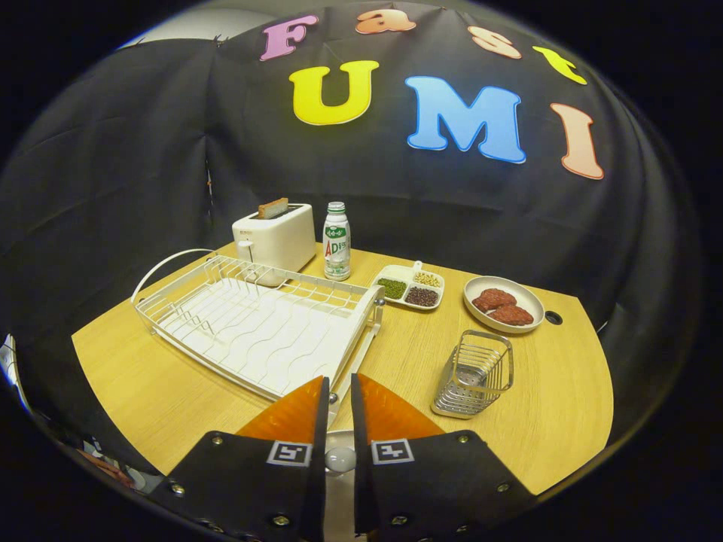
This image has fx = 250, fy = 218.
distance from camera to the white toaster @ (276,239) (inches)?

19.0 inches

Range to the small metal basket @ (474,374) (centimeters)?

31.3 centimeters

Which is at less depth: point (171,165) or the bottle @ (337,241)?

the bottle @ (337,241)

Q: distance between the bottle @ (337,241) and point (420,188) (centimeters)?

34.8 centimeters

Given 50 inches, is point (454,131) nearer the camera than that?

yep

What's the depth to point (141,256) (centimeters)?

65.5 centimeters

